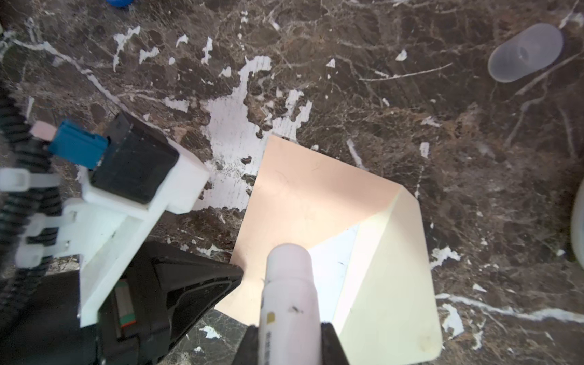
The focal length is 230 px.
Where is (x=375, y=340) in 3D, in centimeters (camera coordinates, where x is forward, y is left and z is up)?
(19.2, -7.0, -12.4)

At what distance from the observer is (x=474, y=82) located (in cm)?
17.2

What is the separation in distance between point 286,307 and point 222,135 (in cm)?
15.2

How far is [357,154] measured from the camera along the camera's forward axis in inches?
7.32

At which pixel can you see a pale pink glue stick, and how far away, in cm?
(289,293), 8.9 cm

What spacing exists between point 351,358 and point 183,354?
0.16 m

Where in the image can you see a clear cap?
[524, 52]

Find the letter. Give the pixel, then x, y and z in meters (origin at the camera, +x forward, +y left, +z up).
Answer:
(333,265), at (0.192, -0.035, -0.065)

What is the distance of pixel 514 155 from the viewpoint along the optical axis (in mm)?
173

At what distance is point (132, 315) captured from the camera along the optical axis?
0.11 meters

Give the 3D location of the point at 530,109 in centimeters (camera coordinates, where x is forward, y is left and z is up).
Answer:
(16.9, -17.1, 4.9)

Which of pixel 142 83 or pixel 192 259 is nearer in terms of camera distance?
pixel 192 259

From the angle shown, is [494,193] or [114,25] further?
[114,25]

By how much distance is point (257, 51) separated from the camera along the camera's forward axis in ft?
0.62

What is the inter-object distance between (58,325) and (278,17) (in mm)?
226

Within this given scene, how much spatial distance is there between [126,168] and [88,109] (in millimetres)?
173

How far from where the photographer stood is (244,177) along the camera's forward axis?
199 millimetres

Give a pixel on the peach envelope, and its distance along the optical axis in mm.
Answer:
(308,200), 192 mm

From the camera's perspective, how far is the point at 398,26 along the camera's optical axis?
0.576 ft

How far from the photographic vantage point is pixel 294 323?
0.263 feet
